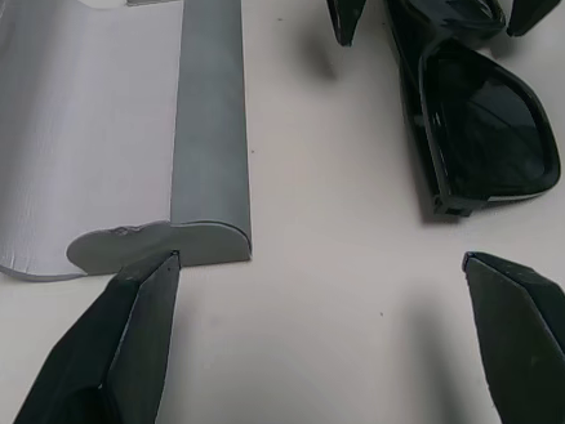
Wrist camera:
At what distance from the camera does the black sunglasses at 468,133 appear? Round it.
I'd say 17 centimetres.
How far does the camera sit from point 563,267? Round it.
I'd estimate 15 centimetres.
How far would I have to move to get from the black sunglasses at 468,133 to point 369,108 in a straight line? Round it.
About 4 centimetres.
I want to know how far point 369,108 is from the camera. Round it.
Its depth is about 20 centimetres.
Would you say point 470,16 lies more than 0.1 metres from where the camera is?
yes
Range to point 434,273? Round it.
Maybe 16 centimetres.
